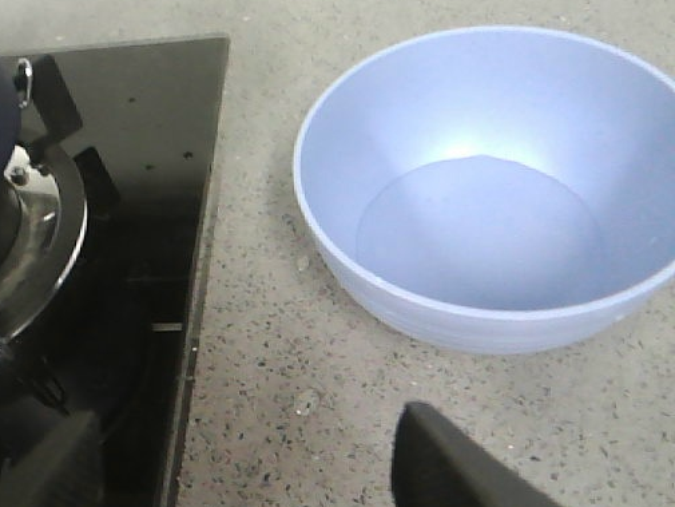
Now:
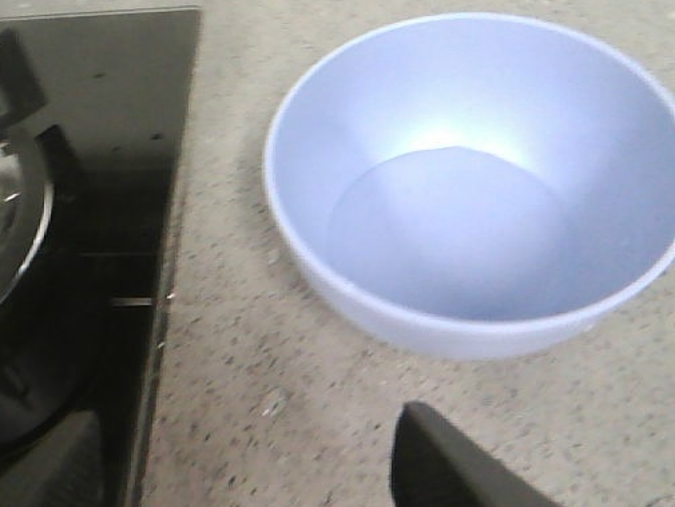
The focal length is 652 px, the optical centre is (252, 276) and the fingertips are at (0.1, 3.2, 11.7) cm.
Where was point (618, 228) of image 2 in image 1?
[644, 227]
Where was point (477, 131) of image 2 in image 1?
[500, 140]
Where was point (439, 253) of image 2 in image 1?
[466, 255]
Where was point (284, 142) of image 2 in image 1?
[309, 151]
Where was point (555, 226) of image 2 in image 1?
[581, 226]
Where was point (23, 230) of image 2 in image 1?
[61, 244]
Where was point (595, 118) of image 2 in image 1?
[616, 123]
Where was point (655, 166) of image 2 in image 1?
out of view
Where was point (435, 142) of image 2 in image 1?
[459, 152]
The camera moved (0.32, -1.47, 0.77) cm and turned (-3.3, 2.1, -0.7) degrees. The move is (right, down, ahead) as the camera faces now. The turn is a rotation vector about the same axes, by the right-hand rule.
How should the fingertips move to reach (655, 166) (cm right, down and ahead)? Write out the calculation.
In image 1: out of view, so can't triangulate
Depth by eye ≈ 23.5 cm
Right of the camera ≈ 14.3 cm
Down from the camera ≈ -3.9 cm
Offset = (right, down, depth) - fingertips = (14.3, -3.9, 23.5) - (0.1, 3.2, 11.7) = (14.2, -7.1, 11.8) cm
Between the fingers? no
